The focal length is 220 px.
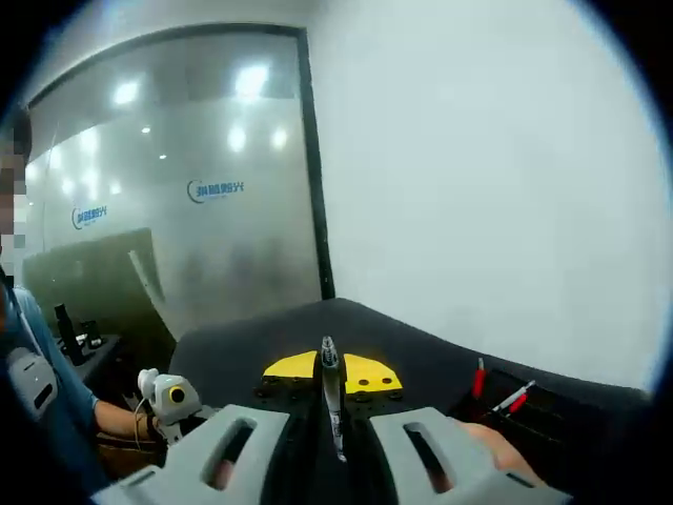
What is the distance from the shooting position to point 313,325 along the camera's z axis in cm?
70.4

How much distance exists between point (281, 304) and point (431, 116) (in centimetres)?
88.8

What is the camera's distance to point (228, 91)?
740mm

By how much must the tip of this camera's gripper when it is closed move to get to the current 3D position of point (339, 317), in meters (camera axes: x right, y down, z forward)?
(0.006, 0.171, 0.624)

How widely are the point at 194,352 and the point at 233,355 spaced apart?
0.144 metres

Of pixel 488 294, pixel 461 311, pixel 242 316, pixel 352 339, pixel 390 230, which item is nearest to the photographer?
pixel 488 294

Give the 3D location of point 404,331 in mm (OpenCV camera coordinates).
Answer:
(198, 226, 579)

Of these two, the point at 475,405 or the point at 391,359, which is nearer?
the point at 475,405

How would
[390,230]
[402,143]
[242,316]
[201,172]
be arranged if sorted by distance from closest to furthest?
[402,143]
[390,230]
[201,172]
[242,316]

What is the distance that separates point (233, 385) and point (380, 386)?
467mm

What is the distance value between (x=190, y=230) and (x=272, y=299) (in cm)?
45.0

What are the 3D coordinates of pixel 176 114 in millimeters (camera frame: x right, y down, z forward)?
(-680, -593, 643)

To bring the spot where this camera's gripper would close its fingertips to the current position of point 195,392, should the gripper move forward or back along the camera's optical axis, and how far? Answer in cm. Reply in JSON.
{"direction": "forward", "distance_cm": 10.1}

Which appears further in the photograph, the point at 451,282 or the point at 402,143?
the point at 402,143

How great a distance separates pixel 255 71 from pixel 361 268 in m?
1.067

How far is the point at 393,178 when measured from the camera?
0.582m

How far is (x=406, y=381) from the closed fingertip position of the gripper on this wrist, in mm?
343

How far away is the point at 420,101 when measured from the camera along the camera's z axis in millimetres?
434

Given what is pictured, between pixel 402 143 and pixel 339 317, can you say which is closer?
pixel 402 143

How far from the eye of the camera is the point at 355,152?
707 mm

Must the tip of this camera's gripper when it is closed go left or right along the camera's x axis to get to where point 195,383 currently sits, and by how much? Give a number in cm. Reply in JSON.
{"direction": "left", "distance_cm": 33.8}

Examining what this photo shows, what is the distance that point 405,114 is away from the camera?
0.487 meters

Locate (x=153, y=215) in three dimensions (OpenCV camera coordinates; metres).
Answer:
(-0.715, -0.144, 0.660)

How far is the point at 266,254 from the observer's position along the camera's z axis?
35.34 inches

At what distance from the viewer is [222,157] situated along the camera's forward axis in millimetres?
773

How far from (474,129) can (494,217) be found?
184mm

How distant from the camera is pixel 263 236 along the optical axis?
2.912 feet
